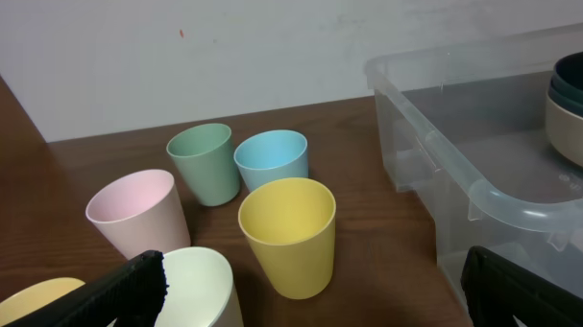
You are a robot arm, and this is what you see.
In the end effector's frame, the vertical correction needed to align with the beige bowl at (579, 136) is 1.8 inches down.
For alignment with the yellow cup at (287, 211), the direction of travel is left.
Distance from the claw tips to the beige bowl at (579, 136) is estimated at 13.6 inches.
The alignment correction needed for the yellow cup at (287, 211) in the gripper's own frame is 0.7 inches to the left and 3.9 inches down.
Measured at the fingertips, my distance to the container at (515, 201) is 4.5 inches.
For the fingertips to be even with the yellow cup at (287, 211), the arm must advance 6.4 inches.
